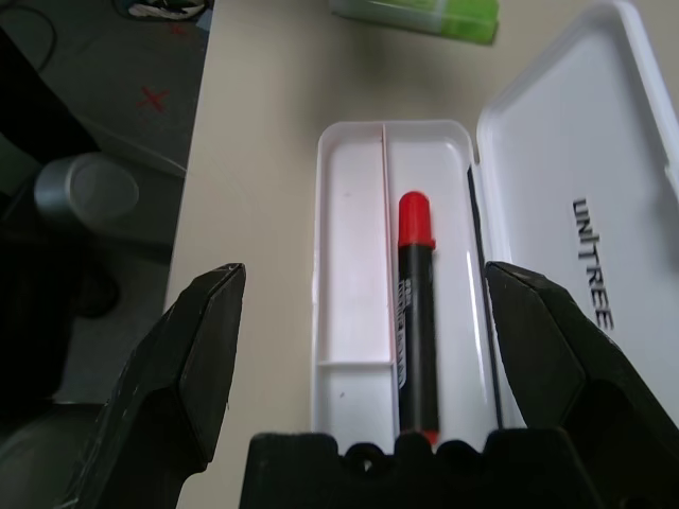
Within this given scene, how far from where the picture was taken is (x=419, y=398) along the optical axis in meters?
0.187

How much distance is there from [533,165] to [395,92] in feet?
0.355

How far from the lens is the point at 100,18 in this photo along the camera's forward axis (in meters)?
1.287

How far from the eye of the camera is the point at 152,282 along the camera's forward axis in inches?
39.78

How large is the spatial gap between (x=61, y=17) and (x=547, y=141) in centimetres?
160.0

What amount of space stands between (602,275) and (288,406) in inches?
5.94

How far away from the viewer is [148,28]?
1263 mm

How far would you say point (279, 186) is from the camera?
252 mm

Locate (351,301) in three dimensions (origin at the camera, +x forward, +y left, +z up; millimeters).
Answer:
(222, -10, -26)

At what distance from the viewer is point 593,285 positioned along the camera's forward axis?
16.5 cm

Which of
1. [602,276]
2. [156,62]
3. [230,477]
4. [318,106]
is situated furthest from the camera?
[156,62]

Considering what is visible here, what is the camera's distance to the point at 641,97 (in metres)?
0.155

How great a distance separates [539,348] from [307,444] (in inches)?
2.34

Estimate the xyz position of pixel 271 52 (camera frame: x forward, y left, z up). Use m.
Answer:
(0.291, 0.043, 0.140)

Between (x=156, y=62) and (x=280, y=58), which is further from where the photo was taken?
(x=156, y=62)

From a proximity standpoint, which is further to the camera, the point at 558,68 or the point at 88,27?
the point at 88,27

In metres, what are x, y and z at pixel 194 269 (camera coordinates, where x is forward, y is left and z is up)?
(0.235, 0.077, -0.009)

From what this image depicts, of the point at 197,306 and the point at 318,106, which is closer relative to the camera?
the point at 197,306

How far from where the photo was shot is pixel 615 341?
5.99 inches

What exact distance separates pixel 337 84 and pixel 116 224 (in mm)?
248

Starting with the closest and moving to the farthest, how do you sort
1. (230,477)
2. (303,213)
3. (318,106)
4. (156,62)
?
(230,477) < (303,213) < (318,106) < (156,62)

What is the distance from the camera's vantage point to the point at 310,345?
21.7 centimetres

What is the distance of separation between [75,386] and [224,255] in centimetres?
91.5
